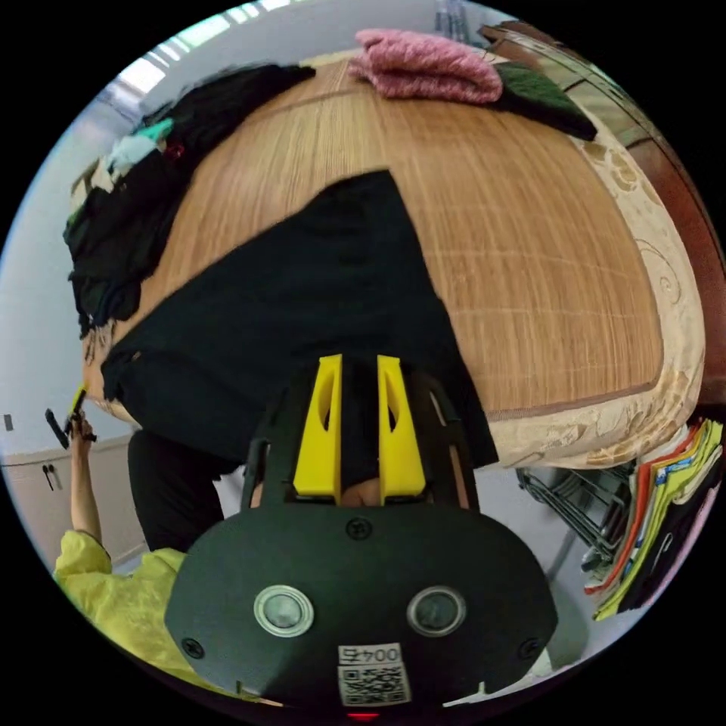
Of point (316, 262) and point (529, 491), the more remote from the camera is point (529, 491).
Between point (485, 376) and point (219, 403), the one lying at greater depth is point (219, 403).
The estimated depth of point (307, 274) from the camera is 26.7 centimetres.
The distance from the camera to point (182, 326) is 31.3 centimetres.
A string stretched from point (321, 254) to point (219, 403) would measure 28.1 centimetres.
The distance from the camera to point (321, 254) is 26.3 centimetres.
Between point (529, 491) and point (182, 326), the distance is 135.7 centimetres.
